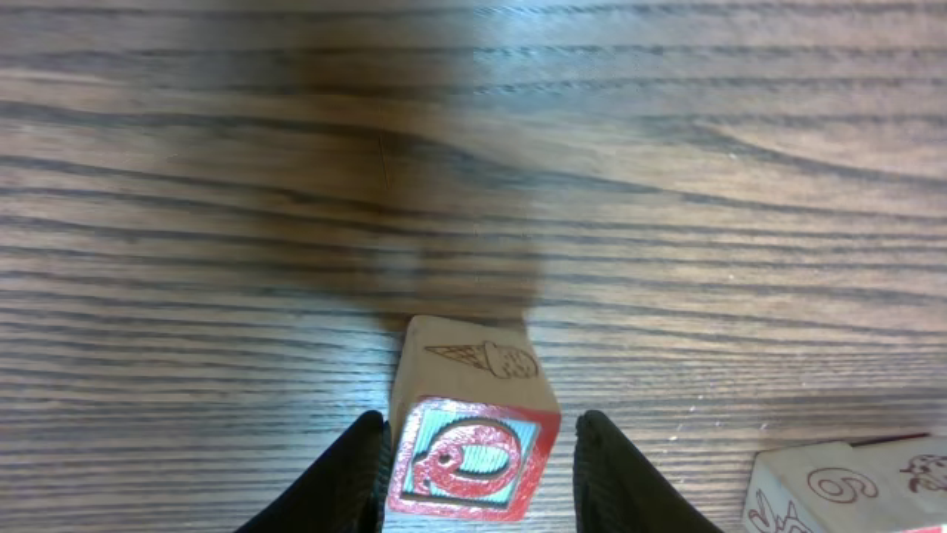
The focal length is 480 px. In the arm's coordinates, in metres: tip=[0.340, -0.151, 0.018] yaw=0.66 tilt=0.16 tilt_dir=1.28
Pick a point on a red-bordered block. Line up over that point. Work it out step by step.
Red-bordered block: at (475, 446)
Where the gripper would land: (470, 437)
Error right in the picture ≈ 0.000 m
Error up in the picture ≈ 0.002 m
Picture right, in the arm's axes = (cos(yaw), sin(yaw)) = (cos(0.66), sin(0.66)) = (0.790, 0.613)
Picture up, in the arm's axes = (-sin(yaw), cos(yaw)) = (-0.613, 0.790)
Move = error right * picture right + error up * picture up = 0.000 * (0.790, 0.613) + 0.002 * (-0.613, 0.790) = (-0.001, 0.002) m
New position = tip + move = (0.340, -0.151) + (-0.001, 0.002) = (0.339, -0.149) m
Length of the move = sqrt((-0.001)^2 + 0.002^2) = 0.002 m
Lined up already (within 0.02 m)? 0.002 < 0.02, so yes
